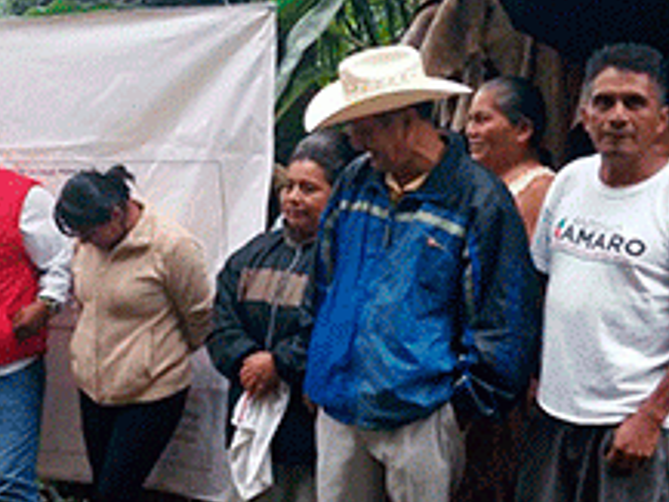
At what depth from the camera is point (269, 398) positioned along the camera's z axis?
5.38 meters

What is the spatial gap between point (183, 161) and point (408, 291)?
176 cm

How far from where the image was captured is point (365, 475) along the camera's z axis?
16.2 feet

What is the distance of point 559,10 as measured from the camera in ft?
17.6

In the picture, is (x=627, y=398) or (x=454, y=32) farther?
(x=454, y=32)

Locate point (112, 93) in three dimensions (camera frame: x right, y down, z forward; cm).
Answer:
(-81, -57, 646)

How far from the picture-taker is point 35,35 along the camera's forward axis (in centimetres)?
658

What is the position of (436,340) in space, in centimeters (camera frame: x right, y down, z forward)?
(26, 24, 476)

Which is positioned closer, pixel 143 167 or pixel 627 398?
pixel 627 398

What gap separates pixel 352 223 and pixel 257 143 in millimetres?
1296

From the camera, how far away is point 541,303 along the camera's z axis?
15.7 ft

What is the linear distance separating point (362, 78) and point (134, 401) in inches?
62.8

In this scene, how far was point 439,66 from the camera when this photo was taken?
586 centimetres

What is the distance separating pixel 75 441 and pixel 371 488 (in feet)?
6.30

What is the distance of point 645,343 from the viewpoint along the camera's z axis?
177 inches

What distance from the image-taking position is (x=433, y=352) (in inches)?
187

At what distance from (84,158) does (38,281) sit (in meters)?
0.55

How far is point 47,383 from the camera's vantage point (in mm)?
6610

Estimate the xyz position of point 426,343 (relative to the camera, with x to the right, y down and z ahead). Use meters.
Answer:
(0.24, 0.24, 4.75)

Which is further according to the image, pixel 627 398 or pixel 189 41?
pixel 189 41

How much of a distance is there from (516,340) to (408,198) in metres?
0.48
